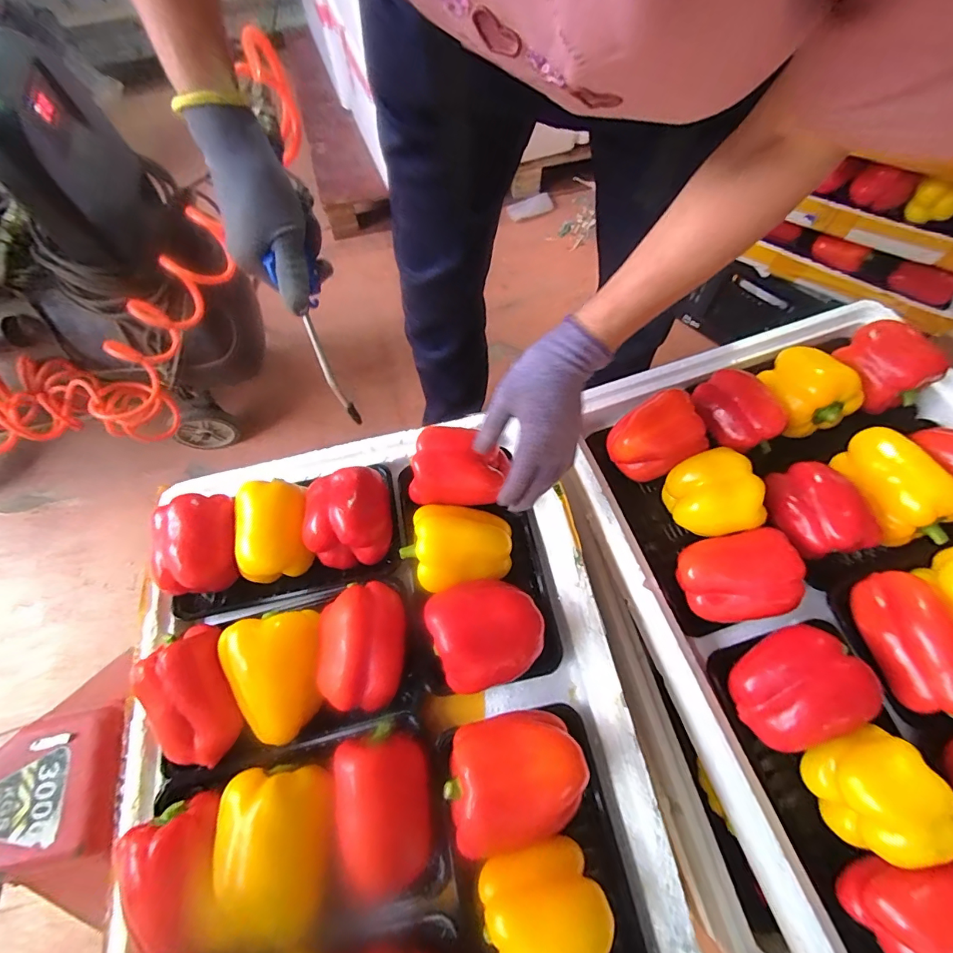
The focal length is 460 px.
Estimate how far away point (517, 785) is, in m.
0.333
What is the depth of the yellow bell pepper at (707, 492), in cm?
47.0
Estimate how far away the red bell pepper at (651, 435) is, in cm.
50.9
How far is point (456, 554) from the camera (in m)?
0.421
